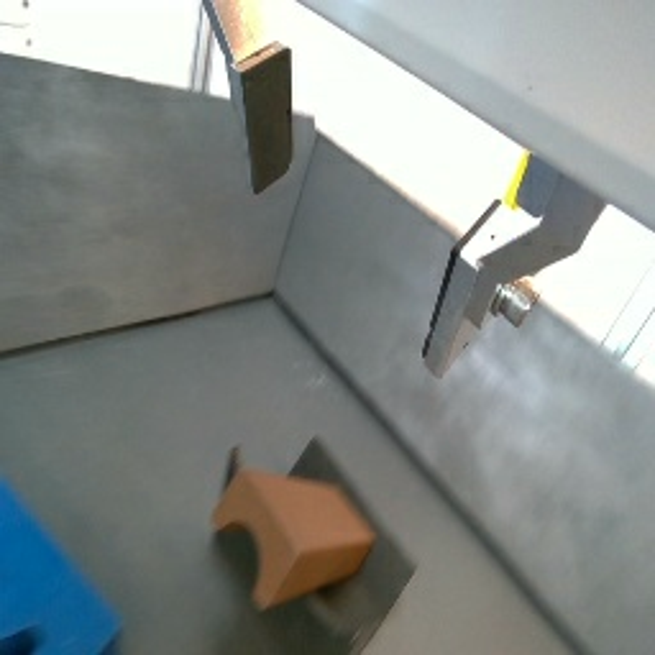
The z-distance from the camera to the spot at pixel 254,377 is 45 centimeters.
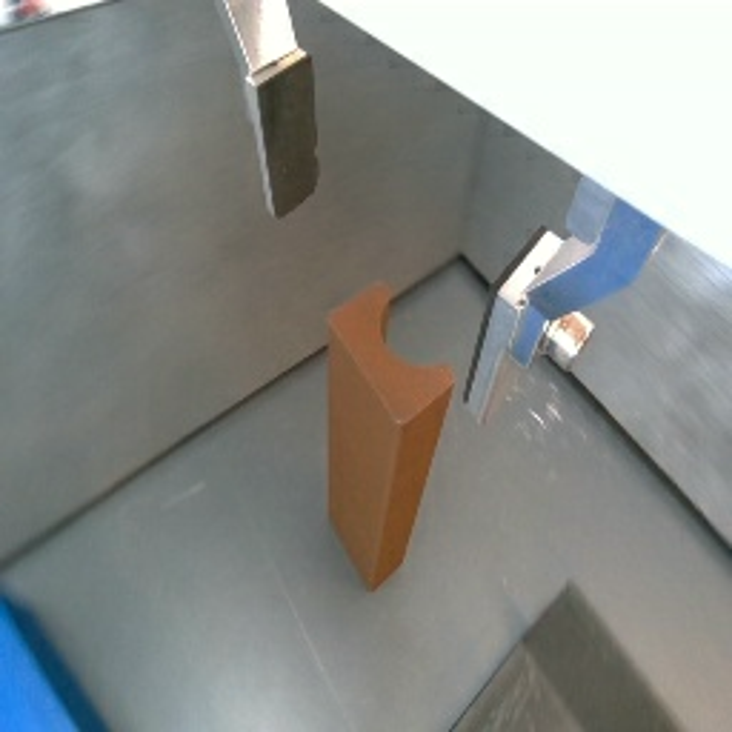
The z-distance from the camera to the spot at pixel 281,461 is 32 centimeters.
